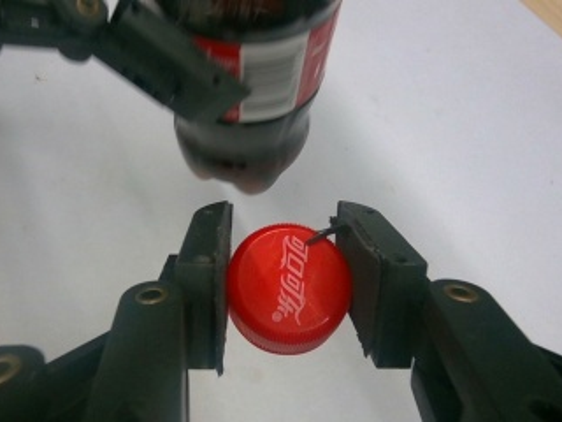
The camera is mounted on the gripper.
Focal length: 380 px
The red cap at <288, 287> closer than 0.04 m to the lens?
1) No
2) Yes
1
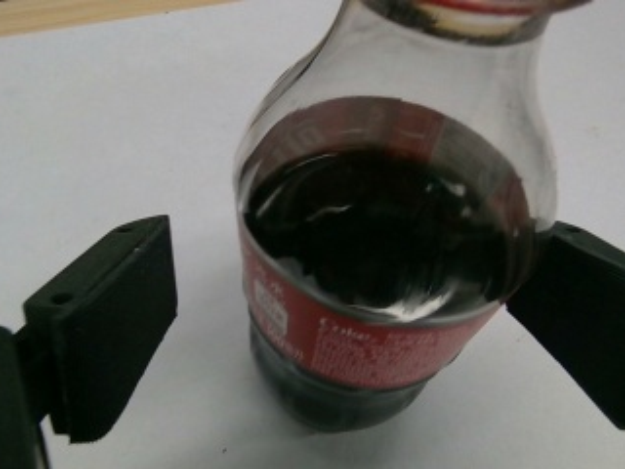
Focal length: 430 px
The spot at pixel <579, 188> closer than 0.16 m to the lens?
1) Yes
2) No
2
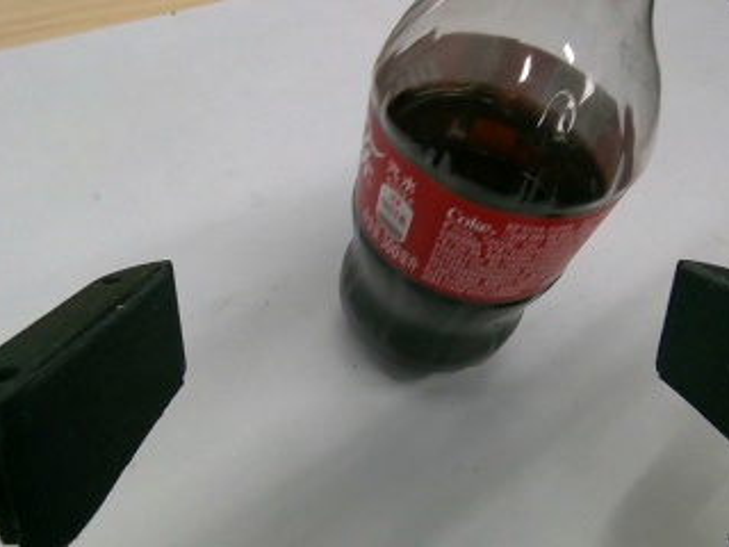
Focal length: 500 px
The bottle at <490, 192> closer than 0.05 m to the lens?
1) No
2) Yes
1
